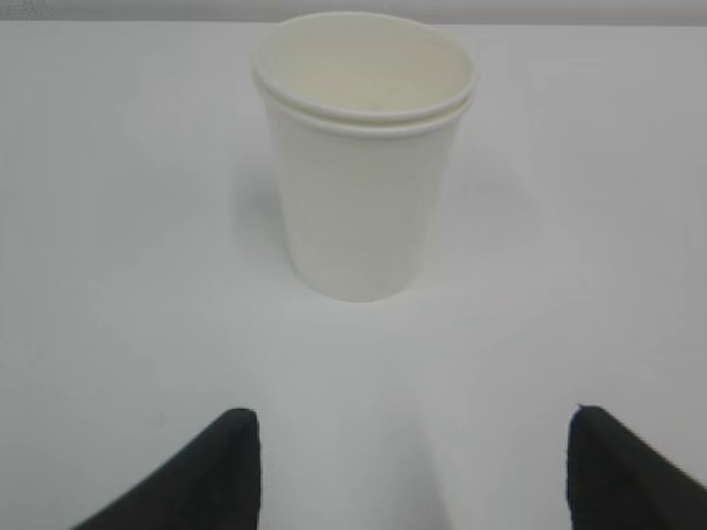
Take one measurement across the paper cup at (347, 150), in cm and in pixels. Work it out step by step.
Actual size ≈ 6.1 cm
Opposite edges: (269, 126), (440, 180)
Size in the image = √((440 − 269)² + (180 − 126)²) = 179 px
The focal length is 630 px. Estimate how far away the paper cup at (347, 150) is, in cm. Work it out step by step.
Depth = focal length × actual size / size in the image = 630 × 6.1 / 179 = 21.5 cm
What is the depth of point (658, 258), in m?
0.284
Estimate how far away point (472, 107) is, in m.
0.367
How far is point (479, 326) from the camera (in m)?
0.244
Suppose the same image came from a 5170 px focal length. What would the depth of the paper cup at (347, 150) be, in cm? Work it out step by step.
Depth = focal length × actual size / size in the image = 5170 × 6.1 / 179 = 176.2 cm
